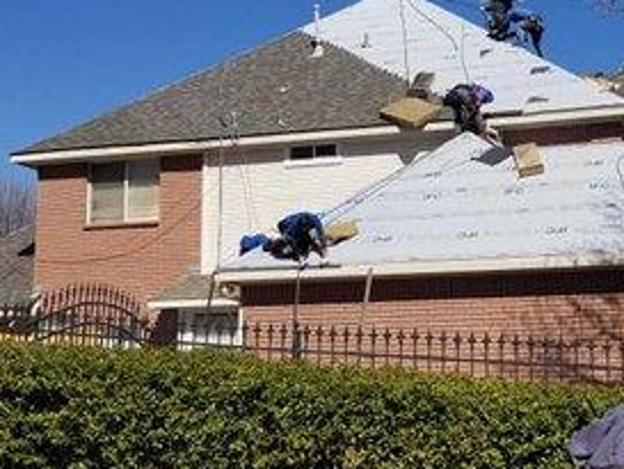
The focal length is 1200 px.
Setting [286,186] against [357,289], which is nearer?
[357,289]

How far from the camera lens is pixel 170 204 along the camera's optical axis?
24.0m

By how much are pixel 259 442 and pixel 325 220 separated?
26.1 ft

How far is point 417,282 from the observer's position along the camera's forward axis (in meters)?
14.8

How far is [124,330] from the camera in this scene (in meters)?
11.3

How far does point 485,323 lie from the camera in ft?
47.1

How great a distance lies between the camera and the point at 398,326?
1496 centimetres

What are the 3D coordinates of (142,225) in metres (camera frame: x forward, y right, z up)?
(24.22, -3.31, 0.18)

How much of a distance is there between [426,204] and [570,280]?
9.92ft

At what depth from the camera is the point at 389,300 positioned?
49.5 feet

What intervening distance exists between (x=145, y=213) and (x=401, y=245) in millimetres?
10298

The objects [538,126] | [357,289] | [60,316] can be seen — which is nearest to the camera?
[60,316]

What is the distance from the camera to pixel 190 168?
2397 cm

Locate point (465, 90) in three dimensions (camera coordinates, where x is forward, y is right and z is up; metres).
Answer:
(18.93, 2.43, 2.29)

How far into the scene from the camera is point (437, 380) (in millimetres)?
8778

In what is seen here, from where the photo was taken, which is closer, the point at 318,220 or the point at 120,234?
the point at 318,220

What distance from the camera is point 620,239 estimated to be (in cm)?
1349

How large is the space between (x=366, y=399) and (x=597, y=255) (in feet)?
17.7

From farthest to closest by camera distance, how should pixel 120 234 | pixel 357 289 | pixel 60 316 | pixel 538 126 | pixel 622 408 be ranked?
pixel 120 234, pixel 538 126, pixel 357 289, pixel 60 316, pixel 622 408

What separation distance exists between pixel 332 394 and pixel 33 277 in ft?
64.0

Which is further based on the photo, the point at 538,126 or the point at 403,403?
the point at 538,126

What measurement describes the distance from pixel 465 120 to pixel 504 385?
10.8 m

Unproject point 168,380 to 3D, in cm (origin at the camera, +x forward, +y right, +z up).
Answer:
(952, -111, -114)
